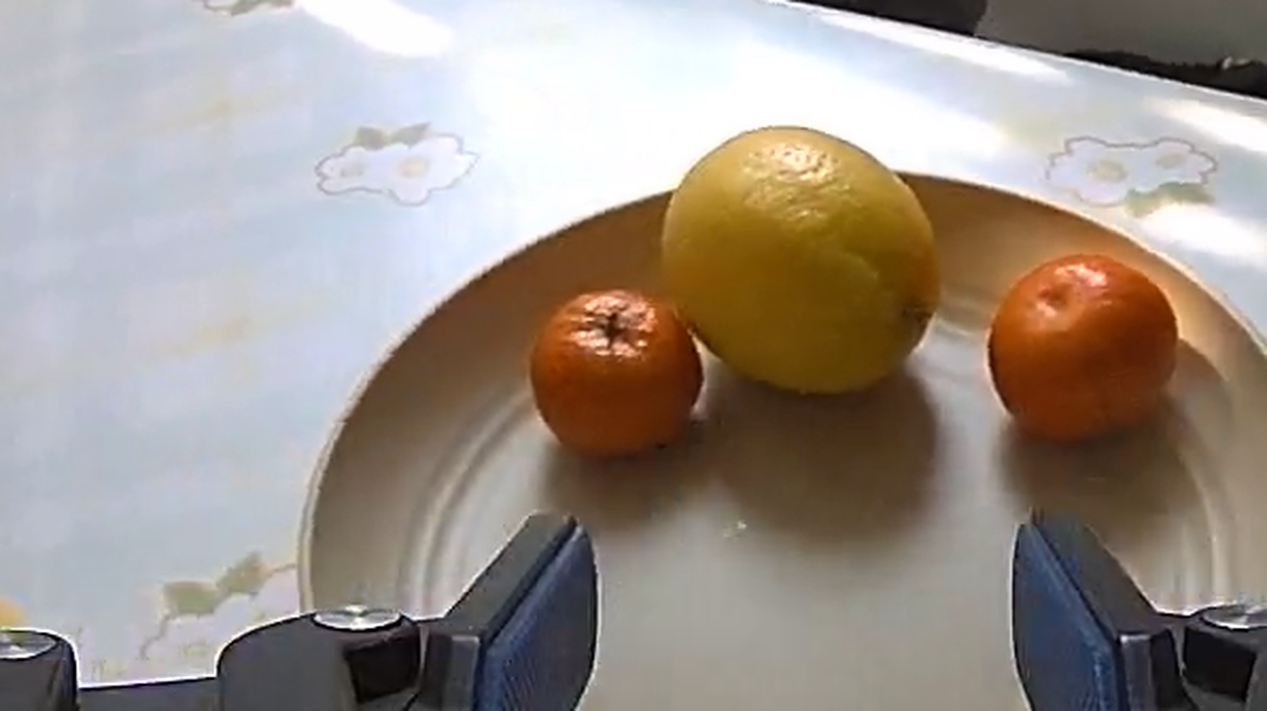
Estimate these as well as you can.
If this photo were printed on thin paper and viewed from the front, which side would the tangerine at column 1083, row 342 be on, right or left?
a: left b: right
b
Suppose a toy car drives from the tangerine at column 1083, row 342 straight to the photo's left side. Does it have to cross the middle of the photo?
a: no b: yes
b
